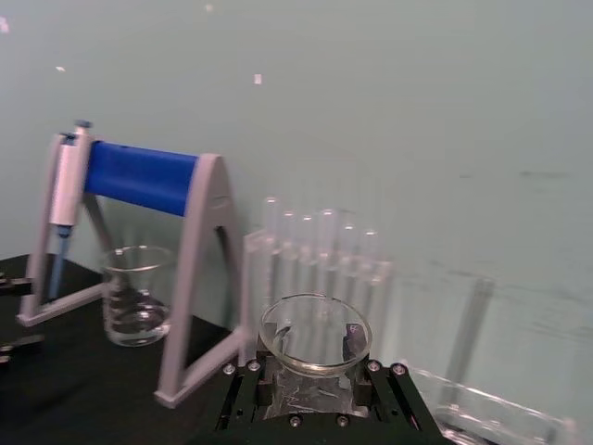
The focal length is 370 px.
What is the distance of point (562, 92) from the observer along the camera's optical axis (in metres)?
0.30

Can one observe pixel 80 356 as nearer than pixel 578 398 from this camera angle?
No

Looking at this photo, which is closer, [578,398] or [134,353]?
[578,398]

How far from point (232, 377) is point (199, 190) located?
0.904 feet

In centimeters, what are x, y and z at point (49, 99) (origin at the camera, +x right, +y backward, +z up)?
(-45.3, -67.0, 22.8)

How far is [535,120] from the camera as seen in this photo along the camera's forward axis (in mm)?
309

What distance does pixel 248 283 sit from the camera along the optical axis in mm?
421

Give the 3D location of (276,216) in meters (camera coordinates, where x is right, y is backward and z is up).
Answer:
(-0.019, -0.402, 0.007)

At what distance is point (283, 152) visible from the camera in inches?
17.39

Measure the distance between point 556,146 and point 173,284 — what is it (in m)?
0.48

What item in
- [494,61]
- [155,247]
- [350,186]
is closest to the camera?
[494,61]

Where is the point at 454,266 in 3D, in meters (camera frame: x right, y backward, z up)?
(0.163, -0.369, -0.044)

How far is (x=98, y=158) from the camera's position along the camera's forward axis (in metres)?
0.47

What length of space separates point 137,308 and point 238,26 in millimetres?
385

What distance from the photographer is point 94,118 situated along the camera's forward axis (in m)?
0.61

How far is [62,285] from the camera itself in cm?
64.3

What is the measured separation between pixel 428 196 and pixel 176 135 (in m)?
0.36

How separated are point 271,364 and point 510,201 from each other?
290 mm

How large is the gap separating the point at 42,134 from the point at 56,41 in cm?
18.5

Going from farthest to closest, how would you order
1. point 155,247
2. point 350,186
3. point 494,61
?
1. point 155,247
2. point 350,186
3. point 494,61

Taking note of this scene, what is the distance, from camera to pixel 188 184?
399 mm

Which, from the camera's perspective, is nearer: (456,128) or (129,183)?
(456,128)

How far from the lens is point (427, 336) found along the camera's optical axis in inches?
15.72
